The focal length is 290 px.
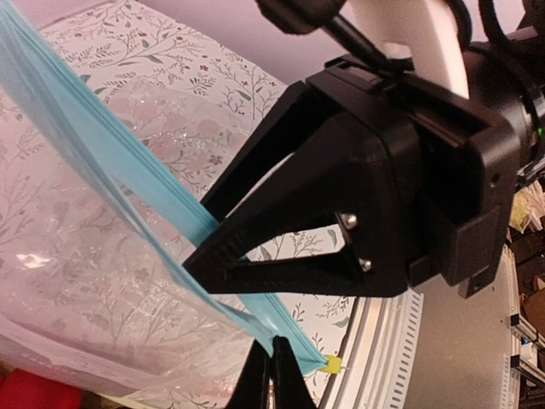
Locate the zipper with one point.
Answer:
[127, 162]

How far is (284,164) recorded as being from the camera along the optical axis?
8.4 centimetres

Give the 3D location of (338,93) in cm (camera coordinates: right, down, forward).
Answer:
(2.3, -3.5, 9.0)

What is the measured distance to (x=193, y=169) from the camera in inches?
14.18

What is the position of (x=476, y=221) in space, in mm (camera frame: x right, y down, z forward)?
(54, 5, 62)

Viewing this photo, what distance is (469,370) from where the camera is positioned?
1.244 ft

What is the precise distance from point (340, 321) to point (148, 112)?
0.380 m

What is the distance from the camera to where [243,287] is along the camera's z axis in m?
0.103

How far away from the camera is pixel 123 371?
8.43 inches

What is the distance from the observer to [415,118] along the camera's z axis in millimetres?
69

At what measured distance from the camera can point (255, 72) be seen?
53.1 centimetres

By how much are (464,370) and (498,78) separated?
52.6cm

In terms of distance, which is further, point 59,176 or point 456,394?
point 456,394

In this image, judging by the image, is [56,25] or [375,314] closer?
[375,314]

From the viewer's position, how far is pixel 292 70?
570 millimetres

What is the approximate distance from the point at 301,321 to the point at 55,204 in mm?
308

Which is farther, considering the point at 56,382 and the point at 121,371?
the point at 121,371

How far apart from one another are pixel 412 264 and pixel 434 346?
421 millimetres
